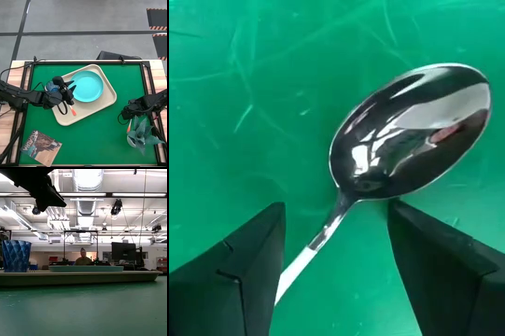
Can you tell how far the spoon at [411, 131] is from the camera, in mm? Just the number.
95
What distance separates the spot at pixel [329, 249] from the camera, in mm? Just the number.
124
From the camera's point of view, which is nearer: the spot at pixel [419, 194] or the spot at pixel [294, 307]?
spot at pixel [419, 194]
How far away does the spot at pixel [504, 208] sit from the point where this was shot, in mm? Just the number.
106
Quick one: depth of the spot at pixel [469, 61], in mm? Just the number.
90
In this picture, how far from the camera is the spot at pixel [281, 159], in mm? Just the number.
110
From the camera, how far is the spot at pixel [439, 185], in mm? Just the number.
106
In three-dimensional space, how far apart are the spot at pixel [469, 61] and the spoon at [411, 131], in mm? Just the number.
25
